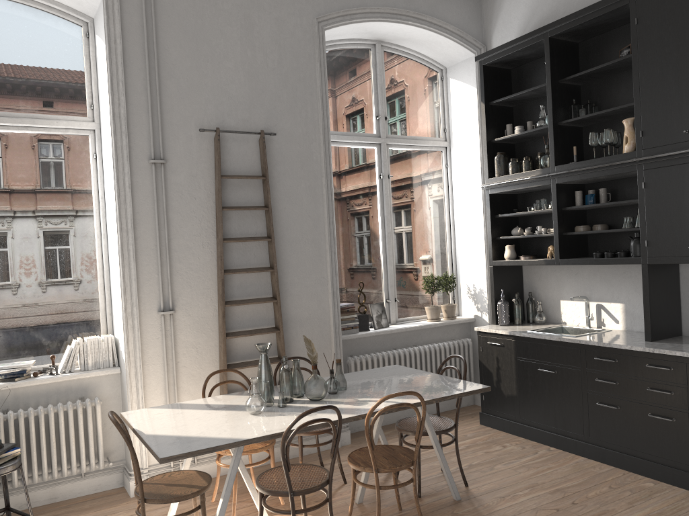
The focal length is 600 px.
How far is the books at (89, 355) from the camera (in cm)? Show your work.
Edge pixels: (89, 337), (89, 370)
Actual size ≈ 25.9 cm
Size in pixels = 370 - 337 = 33 px
Distance from the camera = focal length · actual size / size in pixels = 600 · 25.9 / 33 = 470.9 cm
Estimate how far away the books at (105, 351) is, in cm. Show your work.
Edge pixels: (104, 335), (106, 368)
Actual size ≈ 26.2 cm
Size in pixels = √((106 - 104)² + (368 - 335)²) = 33 px
Distance from the camera = focal length · actual size / size in pixels = 600 · 26.2 / 33 = 476.4 cm
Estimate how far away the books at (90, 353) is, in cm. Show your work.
Edge pixels: (89, 336), (91, 370)
Actual size ≈ 26.1 cm
Size in pixels = √((91 - 89)² + (370 - 336)²) = 34 px
Distance from the camera = focal length · actual size / size in pixels = 600 · 26.1 / 34 = 460.6 cm
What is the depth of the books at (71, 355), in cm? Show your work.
Edge pixels: (76, 340), (66, 373)
Actual size ≈ 26.7 cm
Size in pixels = √((76 - 66)² + (373 - 340)²) = 34 px
Distance from the camera = focal length · actual size / size in pixels = 600 · 26.7 / 34 = 471.2 cm
